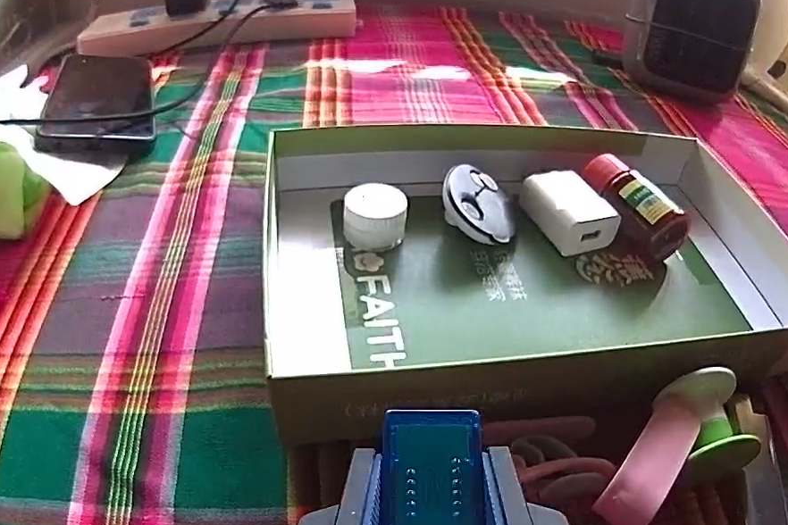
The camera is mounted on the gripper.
Q1. Sweeping the round white gadget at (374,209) away from the white charger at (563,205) means moving it which way in the image, right or left?
[A] left
[B] right
A1. [A]

Q2. If the round white gadget is to end up where the white charger is now, must it go right or left in the camera view?
[A] left
[B] right
A2. [B]

